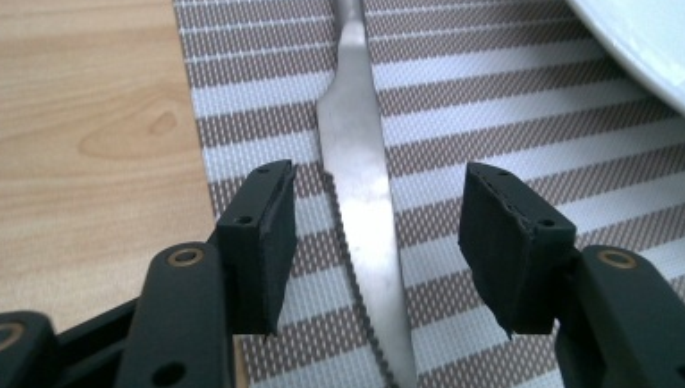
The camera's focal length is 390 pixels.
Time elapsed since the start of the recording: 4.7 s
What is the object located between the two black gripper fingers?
The object between the gripper fingers is a metal knife.
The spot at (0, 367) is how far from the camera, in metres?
0.050 m.
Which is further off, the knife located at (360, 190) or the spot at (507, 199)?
The knife located at (360, 190).
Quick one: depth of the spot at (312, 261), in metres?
0.111 m.
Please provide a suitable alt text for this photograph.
A metal knife with a serrated edge lies on a striped placemat between two black gripper fingers.
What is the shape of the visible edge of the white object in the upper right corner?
The visible edge of the white object is curved.
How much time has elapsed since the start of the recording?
The time elapsed since the start of the recording is 4.7 s.
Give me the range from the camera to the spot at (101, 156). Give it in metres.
0.115 m.
